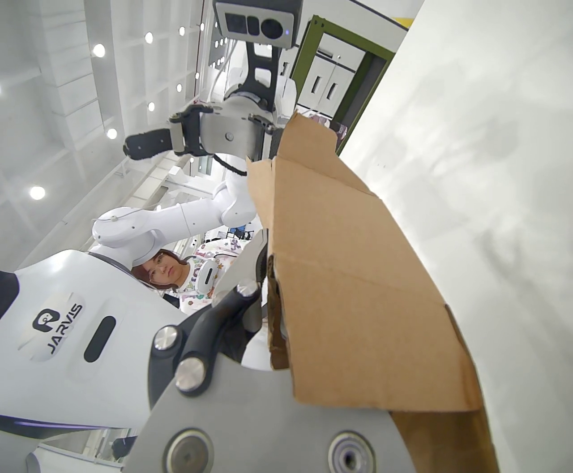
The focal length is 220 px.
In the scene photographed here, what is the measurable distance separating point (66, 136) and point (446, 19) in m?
5.410

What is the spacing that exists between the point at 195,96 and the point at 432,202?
7911 millimetres

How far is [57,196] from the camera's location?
3.578 m

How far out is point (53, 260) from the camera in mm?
369

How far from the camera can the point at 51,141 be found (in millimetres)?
3373

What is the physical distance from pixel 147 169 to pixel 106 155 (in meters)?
1.150

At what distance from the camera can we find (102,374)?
0.297 m

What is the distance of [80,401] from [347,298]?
43.5 centimetres

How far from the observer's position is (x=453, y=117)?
26.0 centimetres

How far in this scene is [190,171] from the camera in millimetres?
6011

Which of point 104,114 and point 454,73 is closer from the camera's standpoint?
point 454,73

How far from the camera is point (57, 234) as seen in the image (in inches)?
141.89

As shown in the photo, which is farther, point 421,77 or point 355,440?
point 421,77

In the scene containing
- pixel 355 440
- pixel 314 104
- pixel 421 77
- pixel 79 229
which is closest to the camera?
pixel 355 440

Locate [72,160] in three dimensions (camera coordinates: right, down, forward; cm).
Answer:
(-387.5, -121.5, 368.9)

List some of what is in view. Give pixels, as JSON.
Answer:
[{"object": "carton", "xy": [348, 277]}]

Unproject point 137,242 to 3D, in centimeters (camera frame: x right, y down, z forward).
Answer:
(-34.1, 3.7, 49.1)

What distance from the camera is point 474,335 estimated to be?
18.4 centimetres
